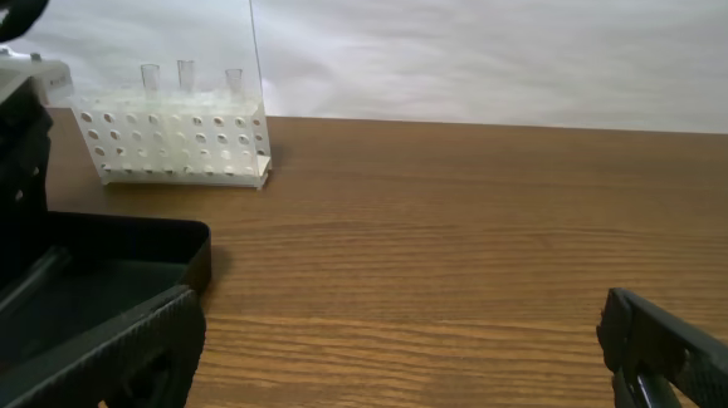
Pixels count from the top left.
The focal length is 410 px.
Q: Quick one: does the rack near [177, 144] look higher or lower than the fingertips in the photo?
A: Higher.
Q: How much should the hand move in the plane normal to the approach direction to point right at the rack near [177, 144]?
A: 232 mm left, 87 mm down.
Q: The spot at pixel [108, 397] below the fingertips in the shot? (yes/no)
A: Yes.
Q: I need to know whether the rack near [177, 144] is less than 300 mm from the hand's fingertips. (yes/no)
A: No.
